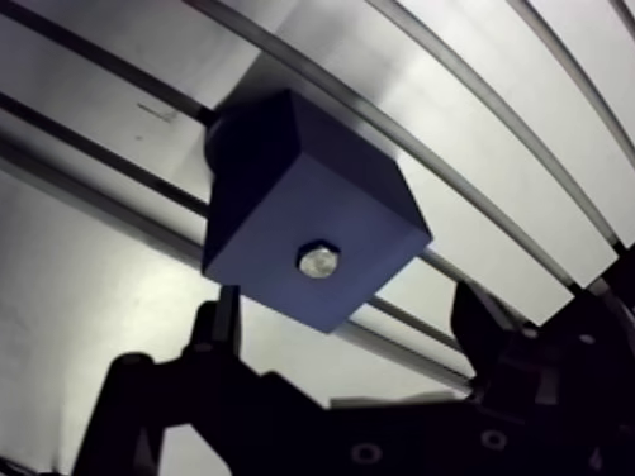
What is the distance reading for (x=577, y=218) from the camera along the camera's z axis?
1.011ft

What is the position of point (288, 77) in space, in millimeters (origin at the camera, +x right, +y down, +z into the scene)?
(-13, -79, 230)

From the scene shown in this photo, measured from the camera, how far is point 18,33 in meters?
0.193

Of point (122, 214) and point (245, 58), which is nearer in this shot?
point (245, 58)

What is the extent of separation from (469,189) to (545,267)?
106 millimetres

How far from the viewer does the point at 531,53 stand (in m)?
0.233

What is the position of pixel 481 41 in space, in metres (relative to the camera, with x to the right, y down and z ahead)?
(0.086, -0.101, 0.227)

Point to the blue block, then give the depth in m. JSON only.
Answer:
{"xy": [274, 190], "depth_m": 0.188}

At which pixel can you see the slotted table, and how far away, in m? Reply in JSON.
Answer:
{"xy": [513, 152], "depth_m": 0.270}

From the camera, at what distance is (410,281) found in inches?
12.81

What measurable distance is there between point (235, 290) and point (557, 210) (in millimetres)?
240

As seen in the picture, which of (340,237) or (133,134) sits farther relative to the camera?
(133,134)

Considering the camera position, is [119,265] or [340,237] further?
[119,265]

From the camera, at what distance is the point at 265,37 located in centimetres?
22.1

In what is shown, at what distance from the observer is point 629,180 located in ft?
0.961

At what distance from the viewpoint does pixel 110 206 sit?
265 mm

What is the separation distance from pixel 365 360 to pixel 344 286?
151 millimetres

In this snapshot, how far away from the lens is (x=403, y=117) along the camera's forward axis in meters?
0.250

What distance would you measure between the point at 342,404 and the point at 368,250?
0.731 feet
